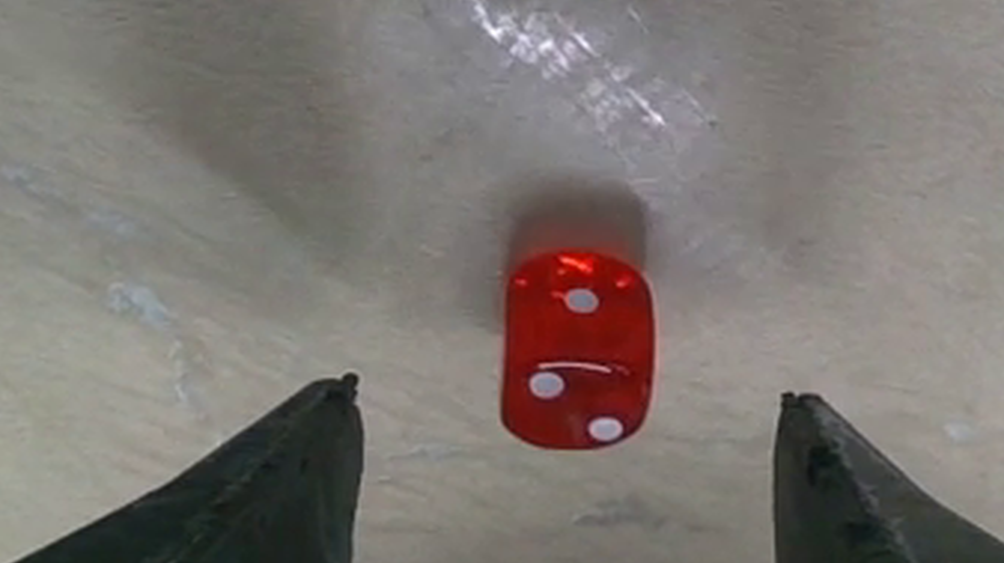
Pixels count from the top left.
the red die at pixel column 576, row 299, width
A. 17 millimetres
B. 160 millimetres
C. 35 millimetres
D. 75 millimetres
A. 17 millimetres
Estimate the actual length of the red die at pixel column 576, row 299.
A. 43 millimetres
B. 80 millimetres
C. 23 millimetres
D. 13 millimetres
C. 23 millimetres
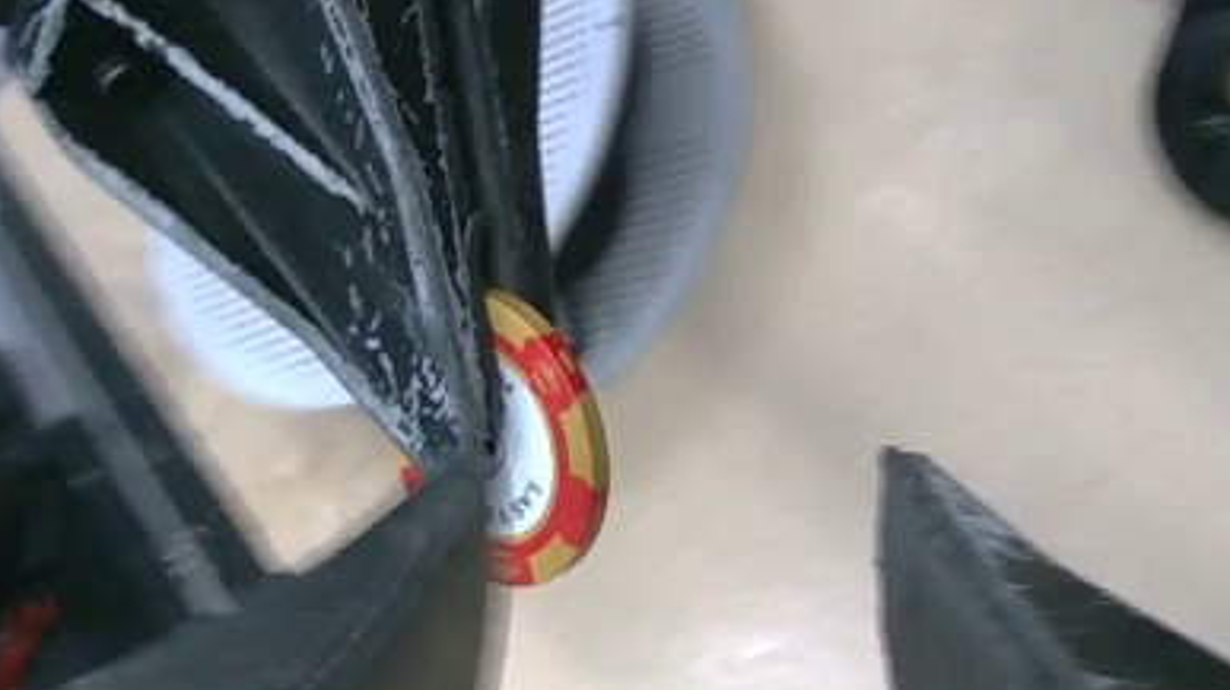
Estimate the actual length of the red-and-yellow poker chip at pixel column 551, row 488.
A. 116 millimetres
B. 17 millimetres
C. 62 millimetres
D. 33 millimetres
D. 33 millimetres
